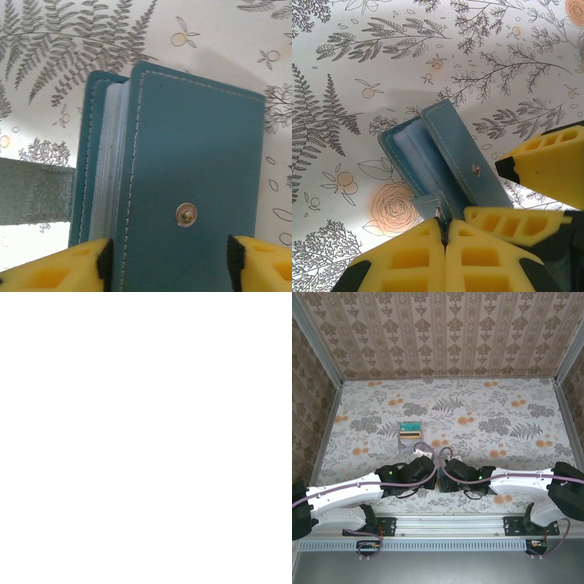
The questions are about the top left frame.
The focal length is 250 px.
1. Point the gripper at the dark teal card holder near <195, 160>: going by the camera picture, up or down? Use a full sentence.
It has to go up to point at the dark teal card holder near <195, 160>.
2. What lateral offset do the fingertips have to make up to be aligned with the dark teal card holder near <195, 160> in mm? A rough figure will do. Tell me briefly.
Close to 9 mm right.
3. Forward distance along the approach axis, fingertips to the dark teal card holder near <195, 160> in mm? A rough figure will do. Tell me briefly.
Approx. 15 mm.
